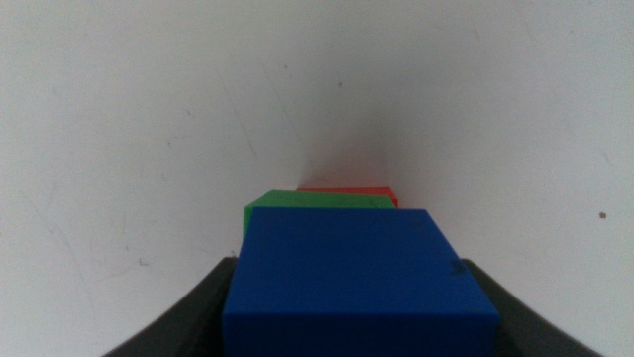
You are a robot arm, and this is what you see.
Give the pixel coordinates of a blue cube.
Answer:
[357, 283]
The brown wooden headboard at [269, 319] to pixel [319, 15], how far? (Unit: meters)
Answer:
No brown wooden headboard in view
